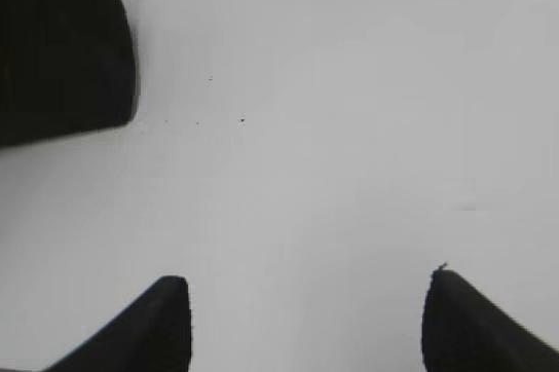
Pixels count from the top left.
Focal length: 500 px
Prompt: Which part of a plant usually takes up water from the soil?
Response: The roots

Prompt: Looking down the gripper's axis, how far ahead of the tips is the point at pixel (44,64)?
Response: Approximately 32.6 centimeters.

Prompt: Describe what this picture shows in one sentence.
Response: Two dark gripper fingers reach in from the bottom corners over a mostly bare, pale surface with a few tiny dark specks, and part of a black object shows at the top left.

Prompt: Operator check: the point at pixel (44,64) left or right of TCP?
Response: Pretty sure it's left.

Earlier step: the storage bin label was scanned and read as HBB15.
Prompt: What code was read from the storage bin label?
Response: HBB15

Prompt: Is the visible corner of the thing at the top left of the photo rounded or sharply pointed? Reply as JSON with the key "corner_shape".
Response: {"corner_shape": "rounded"}

